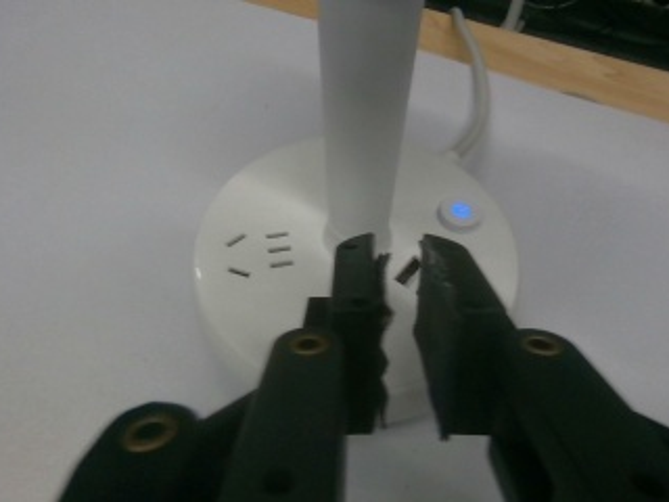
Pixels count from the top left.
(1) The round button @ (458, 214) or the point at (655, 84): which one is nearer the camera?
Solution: round button @ (458, 214)
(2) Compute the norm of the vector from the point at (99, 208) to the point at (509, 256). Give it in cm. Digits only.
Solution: 18
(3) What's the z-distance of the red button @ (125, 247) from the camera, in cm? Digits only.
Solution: not found
